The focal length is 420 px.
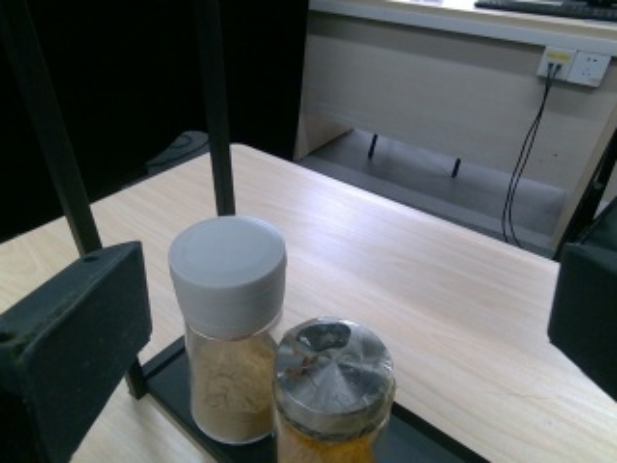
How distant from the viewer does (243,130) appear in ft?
5.25

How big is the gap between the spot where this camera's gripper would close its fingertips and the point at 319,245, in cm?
41.6

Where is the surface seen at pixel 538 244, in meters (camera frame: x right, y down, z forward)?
(0.860, 0.047, 1.561)

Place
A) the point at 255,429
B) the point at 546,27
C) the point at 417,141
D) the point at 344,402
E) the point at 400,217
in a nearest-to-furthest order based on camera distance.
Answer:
the point at 344,402 → the point at 255,429 → the point at 400,217 → the point at 546,27 → the point at 417,141

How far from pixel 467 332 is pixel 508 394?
0.07 meters

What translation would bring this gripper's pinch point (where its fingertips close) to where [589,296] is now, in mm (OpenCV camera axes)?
(47, 6, -29)

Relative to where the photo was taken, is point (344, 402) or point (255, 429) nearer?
point (344, 402)

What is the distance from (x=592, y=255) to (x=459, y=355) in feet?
1.13

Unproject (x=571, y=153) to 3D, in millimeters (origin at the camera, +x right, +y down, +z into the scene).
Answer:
(879, -261, 1392)

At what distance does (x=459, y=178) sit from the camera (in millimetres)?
1947

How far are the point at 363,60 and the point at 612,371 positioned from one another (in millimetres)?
1764

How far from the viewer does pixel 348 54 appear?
1712 mm

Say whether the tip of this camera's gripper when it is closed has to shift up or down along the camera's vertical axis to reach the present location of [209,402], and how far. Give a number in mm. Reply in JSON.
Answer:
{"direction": "down", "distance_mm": 109}

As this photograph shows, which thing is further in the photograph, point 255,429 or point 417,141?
point 417,141

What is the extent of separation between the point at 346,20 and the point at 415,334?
1.55 m

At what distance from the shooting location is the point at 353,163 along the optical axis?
2059 mm

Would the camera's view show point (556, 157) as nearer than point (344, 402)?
No

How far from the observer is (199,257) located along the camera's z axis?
251 mm

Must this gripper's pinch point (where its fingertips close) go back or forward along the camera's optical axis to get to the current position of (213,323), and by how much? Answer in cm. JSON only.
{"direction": "forward", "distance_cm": 13.1}

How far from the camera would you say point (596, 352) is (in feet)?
0.27

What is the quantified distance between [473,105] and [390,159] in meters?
0.62

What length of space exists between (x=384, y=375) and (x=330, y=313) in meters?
0.24

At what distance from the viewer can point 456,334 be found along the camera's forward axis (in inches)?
16.43

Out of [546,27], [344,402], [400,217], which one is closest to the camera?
[344,402]

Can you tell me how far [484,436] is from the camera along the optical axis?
331 millimetres

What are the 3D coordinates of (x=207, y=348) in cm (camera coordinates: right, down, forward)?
(-6.2, 7.1, 25.6)

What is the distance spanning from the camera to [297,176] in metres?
0.67
